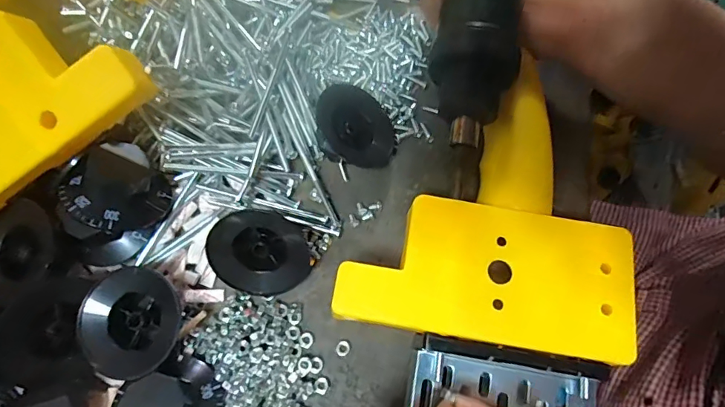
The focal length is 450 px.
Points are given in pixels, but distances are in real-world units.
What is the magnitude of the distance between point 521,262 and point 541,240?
14 mm

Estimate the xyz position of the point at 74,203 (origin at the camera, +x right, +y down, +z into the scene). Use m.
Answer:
(-0.133, 0.000, 0.209)

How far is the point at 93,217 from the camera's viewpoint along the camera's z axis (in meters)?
0.208

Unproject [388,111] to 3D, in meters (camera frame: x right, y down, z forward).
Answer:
(0.015, -0.054, 0.265)

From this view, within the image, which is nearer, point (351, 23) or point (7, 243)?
point (7, 243)

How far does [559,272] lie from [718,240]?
290mm

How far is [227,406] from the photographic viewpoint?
20.7cm

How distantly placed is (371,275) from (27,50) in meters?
0.171

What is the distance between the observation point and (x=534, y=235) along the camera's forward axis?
20.0cm

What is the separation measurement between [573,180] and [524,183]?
0.057 metres

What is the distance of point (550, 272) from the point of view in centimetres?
19.4

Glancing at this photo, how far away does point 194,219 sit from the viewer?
0.803ft

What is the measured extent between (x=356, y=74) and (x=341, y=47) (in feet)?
0.072

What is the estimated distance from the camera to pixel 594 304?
190 millimetres

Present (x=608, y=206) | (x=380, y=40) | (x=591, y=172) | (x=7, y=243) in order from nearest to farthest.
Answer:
(x=7, y=243), (x=380, y=40), (x=608, y=206), (x=591, y=172)

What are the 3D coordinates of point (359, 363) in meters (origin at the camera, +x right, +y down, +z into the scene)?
(-0.001, 0.078, 0.221)

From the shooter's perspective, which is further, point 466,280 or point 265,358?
point 265,358

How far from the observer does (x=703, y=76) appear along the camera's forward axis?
0.232m

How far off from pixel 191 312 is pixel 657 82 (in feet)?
0.878

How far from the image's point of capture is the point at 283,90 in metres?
0.261

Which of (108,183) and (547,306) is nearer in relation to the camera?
(547,306)

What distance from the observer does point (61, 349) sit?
0.679ft

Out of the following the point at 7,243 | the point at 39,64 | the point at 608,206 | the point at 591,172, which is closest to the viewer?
the point at 39,64
